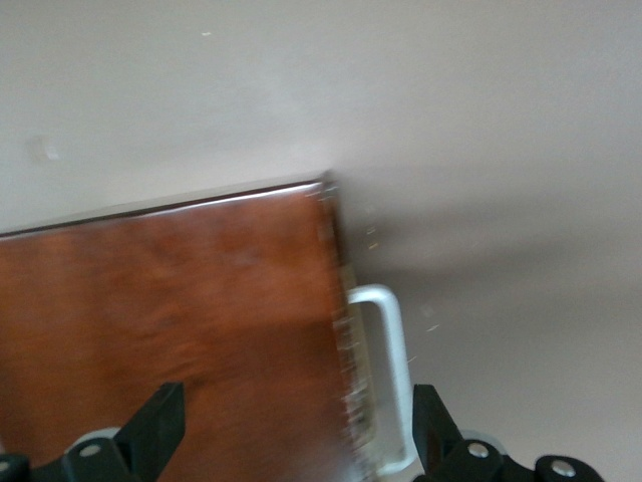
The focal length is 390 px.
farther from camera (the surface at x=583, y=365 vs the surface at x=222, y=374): the surface at x=583, y=365
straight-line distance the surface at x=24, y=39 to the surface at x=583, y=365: 73.4 cm
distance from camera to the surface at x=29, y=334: 25.3 cm
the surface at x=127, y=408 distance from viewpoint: 26.2 cm
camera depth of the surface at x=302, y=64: 40.6 cm
